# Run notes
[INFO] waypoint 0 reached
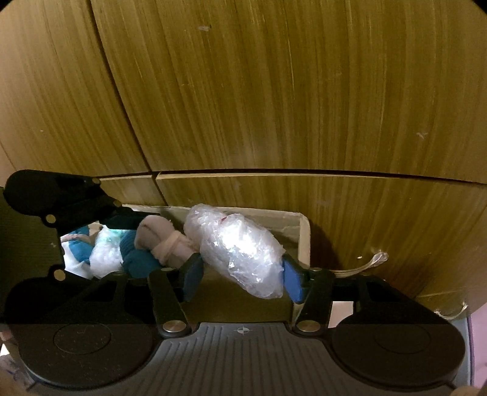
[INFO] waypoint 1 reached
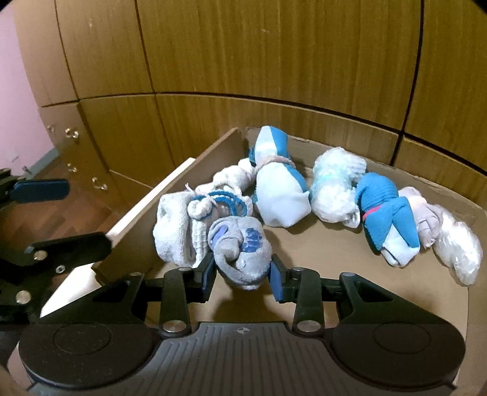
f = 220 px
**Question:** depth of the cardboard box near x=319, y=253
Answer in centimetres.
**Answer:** 18.6

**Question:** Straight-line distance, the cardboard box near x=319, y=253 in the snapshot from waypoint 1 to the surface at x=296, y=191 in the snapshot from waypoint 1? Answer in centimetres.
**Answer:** 5.7

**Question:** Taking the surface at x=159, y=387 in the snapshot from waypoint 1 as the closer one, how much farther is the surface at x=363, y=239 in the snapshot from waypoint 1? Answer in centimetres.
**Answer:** 15.2

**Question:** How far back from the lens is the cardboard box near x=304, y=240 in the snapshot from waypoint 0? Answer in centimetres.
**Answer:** 15.8

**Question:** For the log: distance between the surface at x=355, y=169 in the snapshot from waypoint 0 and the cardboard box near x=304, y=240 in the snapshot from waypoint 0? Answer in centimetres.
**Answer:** 6.2

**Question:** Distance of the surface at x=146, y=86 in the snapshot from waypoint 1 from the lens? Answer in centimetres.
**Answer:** 29.2

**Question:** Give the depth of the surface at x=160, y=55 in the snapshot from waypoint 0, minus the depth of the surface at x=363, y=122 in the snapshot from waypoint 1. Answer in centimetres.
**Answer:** -7.5

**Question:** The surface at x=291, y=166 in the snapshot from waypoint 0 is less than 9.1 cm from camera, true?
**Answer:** Nope

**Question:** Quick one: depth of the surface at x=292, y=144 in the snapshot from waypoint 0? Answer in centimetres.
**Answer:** 14.3

